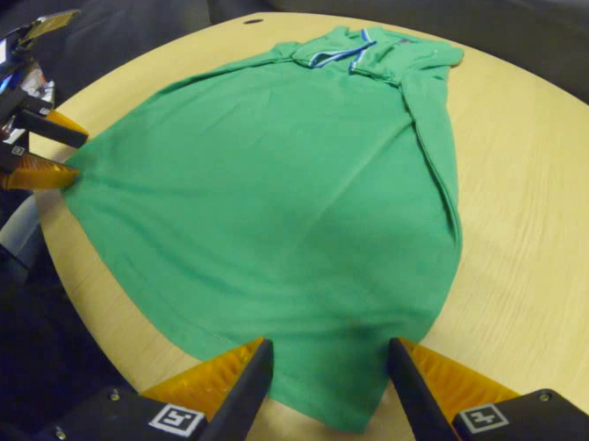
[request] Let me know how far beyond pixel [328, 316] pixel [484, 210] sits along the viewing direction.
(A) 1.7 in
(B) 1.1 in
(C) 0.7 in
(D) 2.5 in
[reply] (B)
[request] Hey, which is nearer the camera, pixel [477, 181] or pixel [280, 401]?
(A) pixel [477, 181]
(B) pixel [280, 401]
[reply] (B)
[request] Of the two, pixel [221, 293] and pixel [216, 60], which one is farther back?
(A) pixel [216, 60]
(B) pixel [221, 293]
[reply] (A)
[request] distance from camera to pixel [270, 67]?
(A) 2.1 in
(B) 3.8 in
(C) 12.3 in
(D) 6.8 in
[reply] (C)
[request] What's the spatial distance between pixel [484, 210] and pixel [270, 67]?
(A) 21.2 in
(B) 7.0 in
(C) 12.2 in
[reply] (C)
